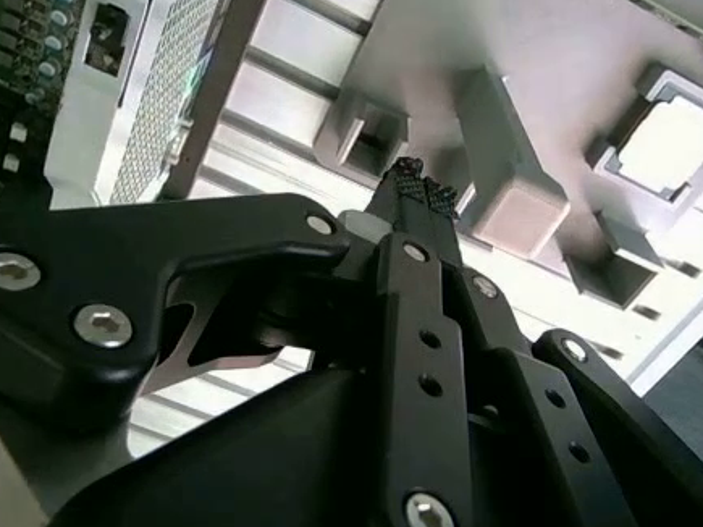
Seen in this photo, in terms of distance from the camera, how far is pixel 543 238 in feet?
0.777

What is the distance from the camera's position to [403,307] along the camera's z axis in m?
0.098

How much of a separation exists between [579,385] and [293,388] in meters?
0.054

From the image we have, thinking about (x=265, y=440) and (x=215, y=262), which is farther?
(x=215, y=262)

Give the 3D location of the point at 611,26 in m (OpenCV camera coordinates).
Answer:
(0.134, -0.122, 0.325)

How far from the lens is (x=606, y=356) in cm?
45.6

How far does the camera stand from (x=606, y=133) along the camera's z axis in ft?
1.172

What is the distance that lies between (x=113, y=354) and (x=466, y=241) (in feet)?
1.150

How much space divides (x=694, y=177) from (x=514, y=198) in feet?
0.659

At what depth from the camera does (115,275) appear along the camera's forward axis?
81 millimetres

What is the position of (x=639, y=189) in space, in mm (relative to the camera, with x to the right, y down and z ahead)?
(163, -42, 360)

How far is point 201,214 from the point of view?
0.333ft

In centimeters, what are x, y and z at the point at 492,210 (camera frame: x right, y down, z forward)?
(5.1, -1.9, 23.2)

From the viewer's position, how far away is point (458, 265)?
12.8 centimetres

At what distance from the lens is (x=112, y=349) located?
0.071 meters

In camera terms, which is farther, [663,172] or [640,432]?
[663,172]

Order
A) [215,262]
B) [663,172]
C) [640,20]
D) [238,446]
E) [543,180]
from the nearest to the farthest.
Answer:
[238,446] < [215,262] < [543,180] < [640,20] < [663,172]

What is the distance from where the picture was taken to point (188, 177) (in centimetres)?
37.1

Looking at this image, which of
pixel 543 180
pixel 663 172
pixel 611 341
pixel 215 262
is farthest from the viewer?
pixel 611 341

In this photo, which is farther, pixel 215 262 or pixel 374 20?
pixel 374 20

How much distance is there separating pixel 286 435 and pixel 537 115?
1.039 feet

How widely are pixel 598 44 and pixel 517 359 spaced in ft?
0.934

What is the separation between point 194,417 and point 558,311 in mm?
286
